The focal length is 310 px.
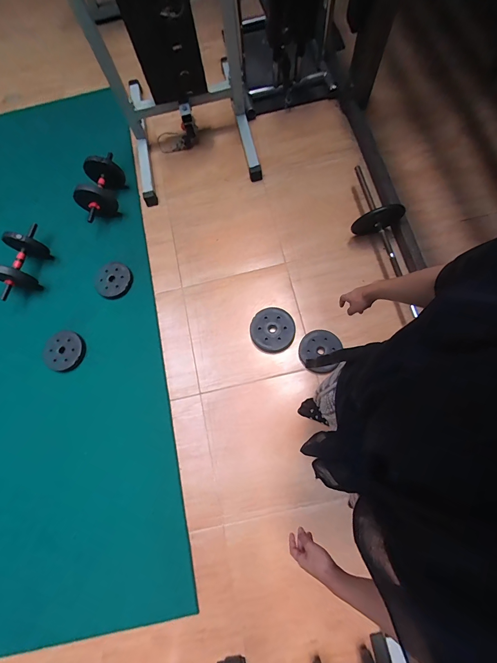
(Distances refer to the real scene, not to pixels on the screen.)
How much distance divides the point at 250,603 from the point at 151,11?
6.871 ft

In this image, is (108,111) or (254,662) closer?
(254,662)

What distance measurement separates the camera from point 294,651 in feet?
3.356

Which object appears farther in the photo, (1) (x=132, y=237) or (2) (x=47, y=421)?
(1) (x=132, y=237)

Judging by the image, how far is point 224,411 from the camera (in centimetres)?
126.6

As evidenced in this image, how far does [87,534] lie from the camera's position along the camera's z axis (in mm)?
1133

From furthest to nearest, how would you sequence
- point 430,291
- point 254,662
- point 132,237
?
1. point 132,237
2. point 254,662
3. point 430,291

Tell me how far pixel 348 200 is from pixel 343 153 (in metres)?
0.257

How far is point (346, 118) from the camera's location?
149.5 cm

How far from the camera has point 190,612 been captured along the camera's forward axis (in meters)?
1.068

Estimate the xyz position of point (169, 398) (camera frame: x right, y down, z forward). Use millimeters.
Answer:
(-327, 278, 1280)

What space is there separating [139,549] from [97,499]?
0.237 metres

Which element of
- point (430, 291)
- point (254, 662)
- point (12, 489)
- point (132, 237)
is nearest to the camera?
point (430, 291)

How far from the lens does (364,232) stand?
4.322 ft

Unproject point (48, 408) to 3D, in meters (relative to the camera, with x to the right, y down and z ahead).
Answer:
(-0.796, 0.309, 1.236)

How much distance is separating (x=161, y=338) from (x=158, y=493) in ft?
2.008

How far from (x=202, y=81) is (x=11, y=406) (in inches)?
63.21

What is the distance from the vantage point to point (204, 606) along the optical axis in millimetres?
1077

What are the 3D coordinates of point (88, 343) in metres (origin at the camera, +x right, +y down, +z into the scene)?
(-0.685, 0.052, 1.324)

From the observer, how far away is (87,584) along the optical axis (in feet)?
3.639

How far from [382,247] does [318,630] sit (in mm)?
1418

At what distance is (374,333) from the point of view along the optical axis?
1234 mm
